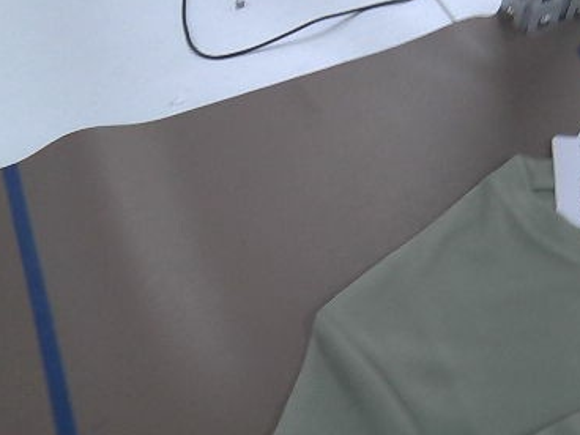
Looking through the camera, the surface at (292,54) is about 0.692 m away.
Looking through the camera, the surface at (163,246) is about 0.442 m away.
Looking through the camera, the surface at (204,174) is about 0.474 m away.
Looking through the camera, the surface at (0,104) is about 0.663 m away.
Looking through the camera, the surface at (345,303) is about 0.415 m away.
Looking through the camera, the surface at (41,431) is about 0.378 m away.
